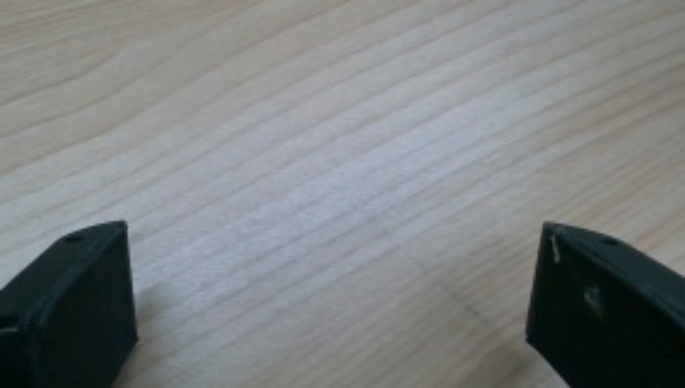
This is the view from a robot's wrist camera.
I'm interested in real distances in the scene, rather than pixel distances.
Going straight from the spot at pixel [435, 241] to the spot at pixel [634, 322] covers 48 mm.
Going straight from the spot at pixel [11, 67] to the spot at pixel [367, 384] covers 111 mm.
Going straight from the spot at pixel [234, 151] to the spot at pixel [131, 376] covers 54 mm.
